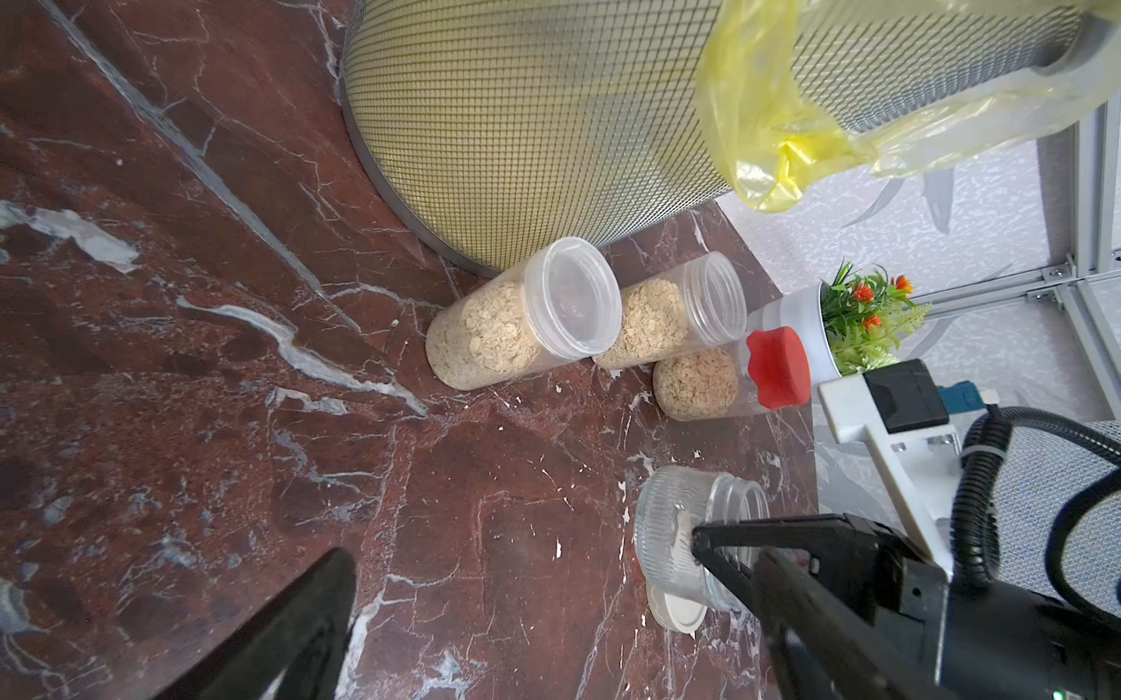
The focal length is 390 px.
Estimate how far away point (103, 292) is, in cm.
16.3
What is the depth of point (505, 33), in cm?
16.5
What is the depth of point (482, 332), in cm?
21.5
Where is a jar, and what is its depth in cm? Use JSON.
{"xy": [539, 319], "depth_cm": 17.6}
